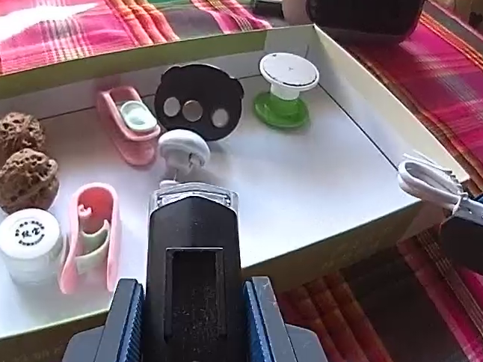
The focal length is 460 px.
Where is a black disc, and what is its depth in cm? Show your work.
Location: (200, 102)
Edge pixels: (155, 89), (242, 111)
Size in the image = √((242 − 155)² + (111 − 89)²) = 90 px
Actual size ≈ 4.7 cm
Distance from the camera = focal length × actual size ÷ size in the image = 460 × 4.7 ÷ 90 = 24.0 cm
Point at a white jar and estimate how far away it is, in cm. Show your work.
Location: (33, 246)
Edge pixels: (29, 209), (29, 285)
Size in the image = 285 − 209 = 76 px
Actual size ≈ 3.1 cm
Distance from the camera = focal length × actual size ÷ size in the image = 460 × 3.1 ÷ 76 = 18.8 cm
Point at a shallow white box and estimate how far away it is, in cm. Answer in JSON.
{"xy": [312, 182], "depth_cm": 23.2}
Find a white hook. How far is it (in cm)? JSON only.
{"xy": [185, 152], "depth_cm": 21.4}
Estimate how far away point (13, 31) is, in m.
0.318
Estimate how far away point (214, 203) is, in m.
0.128
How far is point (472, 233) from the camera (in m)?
0.130
